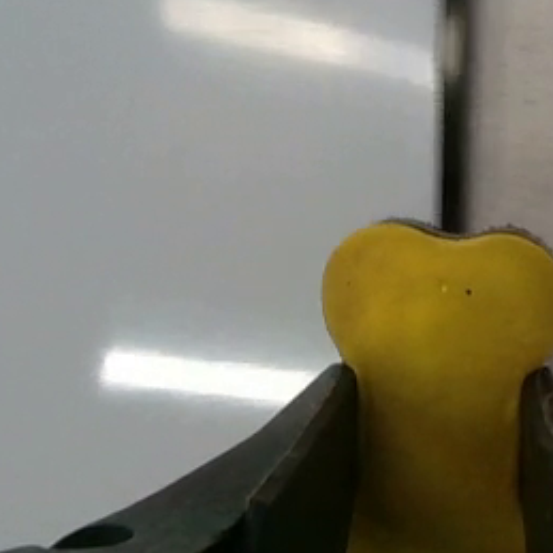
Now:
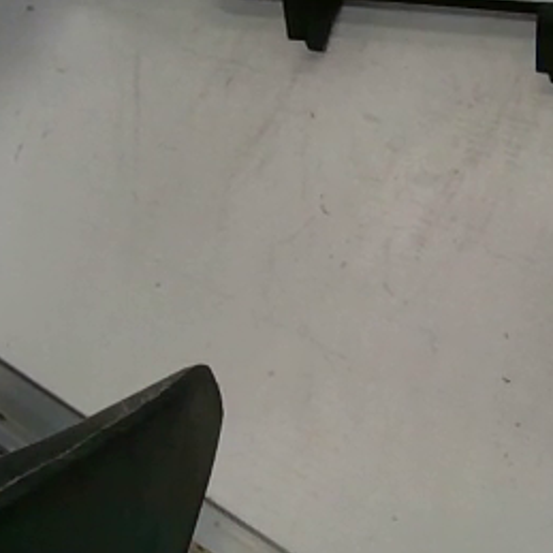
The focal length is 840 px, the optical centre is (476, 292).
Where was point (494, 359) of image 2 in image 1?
hidden
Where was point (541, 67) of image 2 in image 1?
out of view
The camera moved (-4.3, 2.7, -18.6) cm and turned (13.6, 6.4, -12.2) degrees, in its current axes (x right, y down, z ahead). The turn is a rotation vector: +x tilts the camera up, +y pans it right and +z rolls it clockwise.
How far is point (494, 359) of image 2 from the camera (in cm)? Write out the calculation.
Match in image 1: hidden, so can't triangulate
Depth by eye ≈ 37.7 cm
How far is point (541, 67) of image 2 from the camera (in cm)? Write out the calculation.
Match in image 1: out of view, so can't triangulate
Depth by eye ≈ 38.0 cm
